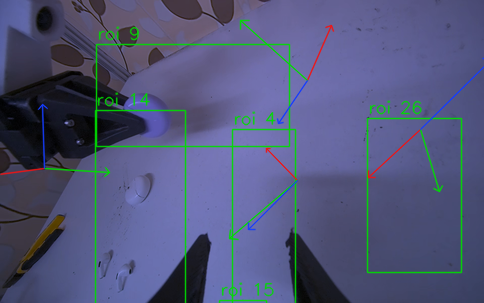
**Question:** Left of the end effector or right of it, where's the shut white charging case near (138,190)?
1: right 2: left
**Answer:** 2: left

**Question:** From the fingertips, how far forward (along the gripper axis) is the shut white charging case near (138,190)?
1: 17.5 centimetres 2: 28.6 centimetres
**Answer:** 1: 17.5 centimetres

